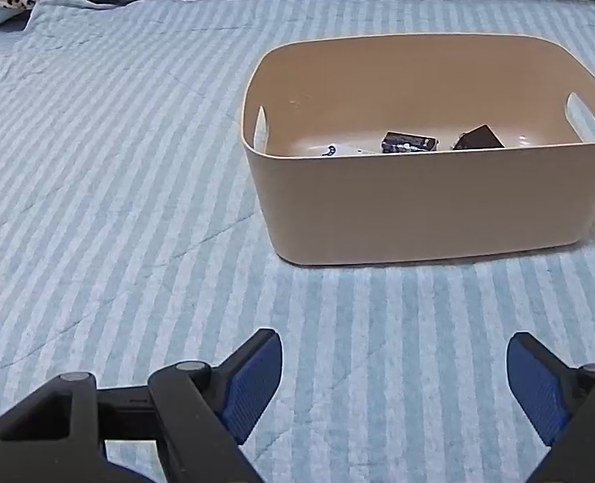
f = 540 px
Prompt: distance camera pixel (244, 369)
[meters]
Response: 0.121 meters

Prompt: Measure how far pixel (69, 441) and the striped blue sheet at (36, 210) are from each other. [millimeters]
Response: 490 millimeters

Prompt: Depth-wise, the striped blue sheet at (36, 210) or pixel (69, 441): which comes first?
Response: pixel (69, 441)

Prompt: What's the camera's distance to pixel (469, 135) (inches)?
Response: 17.7 inches

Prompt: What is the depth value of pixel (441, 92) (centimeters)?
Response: 50.9 centimeters

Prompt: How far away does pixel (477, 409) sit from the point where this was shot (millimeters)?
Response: 329 millimeters

